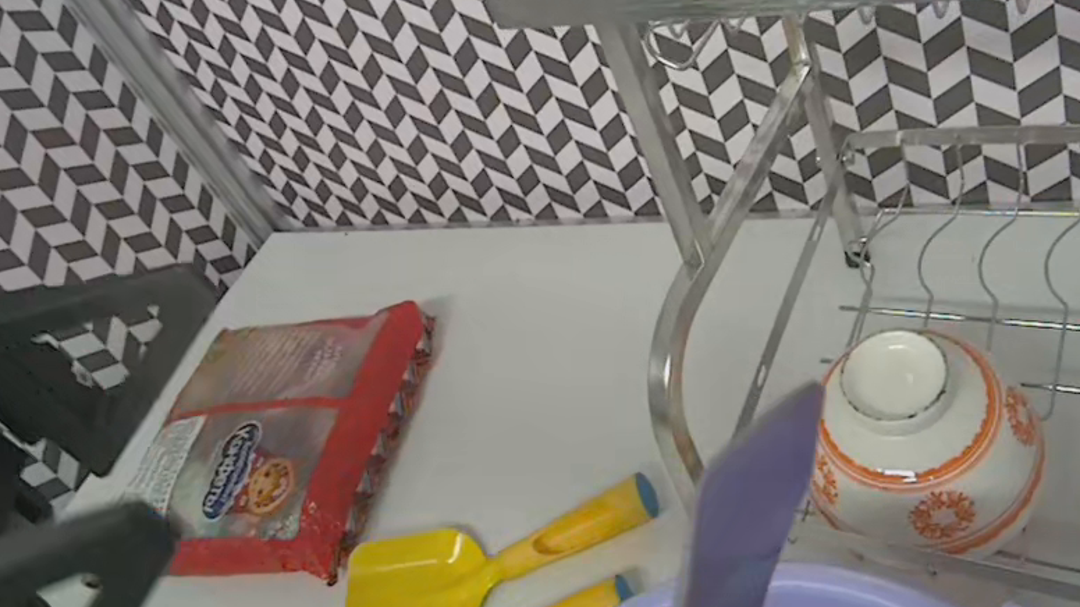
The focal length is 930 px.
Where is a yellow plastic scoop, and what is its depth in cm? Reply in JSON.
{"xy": [421, 584], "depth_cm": 54.6}
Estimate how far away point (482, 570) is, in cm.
54.1
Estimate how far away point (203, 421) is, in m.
0.69
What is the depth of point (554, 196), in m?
0.77
